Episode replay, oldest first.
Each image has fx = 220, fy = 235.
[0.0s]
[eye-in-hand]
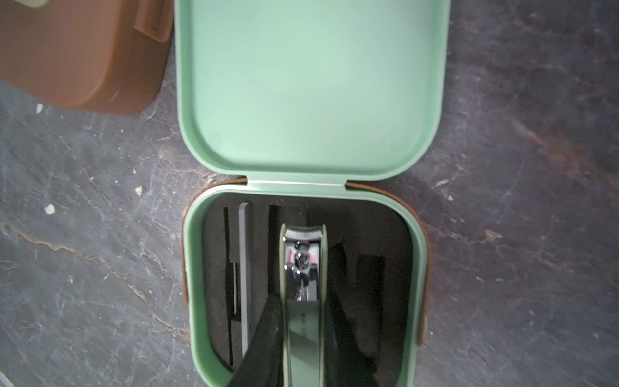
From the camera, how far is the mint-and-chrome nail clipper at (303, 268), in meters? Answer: 0.085m
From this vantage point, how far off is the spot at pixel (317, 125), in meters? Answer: 0.102m
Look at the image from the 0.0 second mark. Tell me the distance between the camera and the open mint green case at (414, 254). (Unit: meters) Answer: 0.102m
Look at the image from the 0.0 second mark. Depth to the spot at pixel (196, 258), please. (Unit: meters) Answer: 0.116m
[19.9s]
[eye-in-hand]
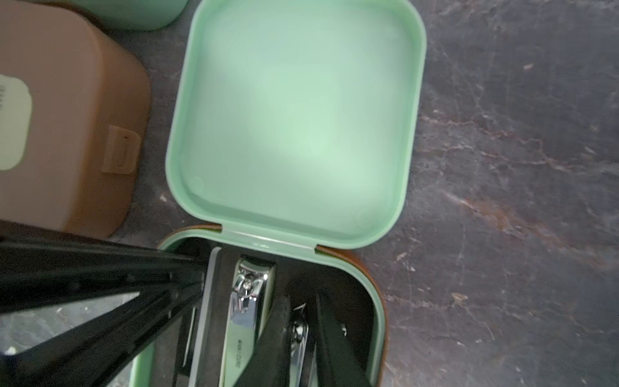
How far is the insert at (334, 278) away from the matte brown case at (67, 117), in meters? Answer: 0.139m
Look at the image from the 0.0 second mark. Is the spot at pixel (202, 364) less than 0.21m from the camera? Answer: yes
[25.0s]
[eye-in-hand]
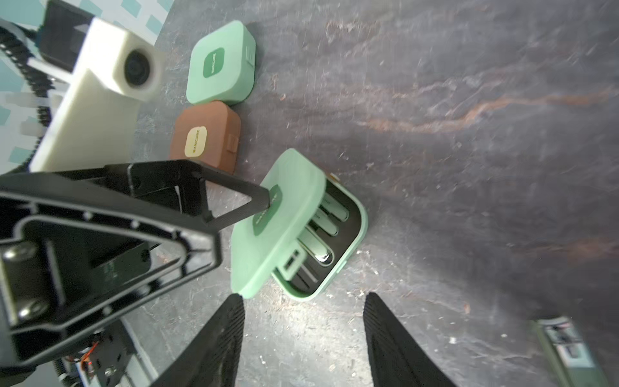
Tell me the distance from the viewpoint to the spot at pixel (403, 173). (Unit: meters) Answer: 0.201m
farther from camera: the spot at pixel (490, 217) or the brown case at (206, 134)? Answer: the brown case at (206, 134)
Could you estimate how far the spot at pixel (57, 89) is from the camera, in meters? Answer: 0.119m
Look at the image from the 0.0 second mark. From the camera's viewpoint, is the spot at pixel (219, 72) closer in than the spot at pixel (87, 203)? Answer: yes
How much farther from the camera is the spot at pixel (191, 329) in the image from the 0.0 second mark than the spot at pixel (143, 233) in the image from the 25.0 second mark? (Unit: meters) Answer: 0.034m
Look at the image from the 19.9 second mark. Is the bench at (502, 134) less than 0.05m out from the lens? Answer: no
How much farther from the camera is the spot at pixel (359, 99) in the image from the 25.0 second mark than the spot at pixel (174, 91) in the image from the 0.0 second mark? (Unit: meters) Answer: 0.121m
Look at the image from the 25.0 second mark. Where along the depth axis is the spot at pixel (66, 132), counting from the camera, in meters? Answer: 0.113m
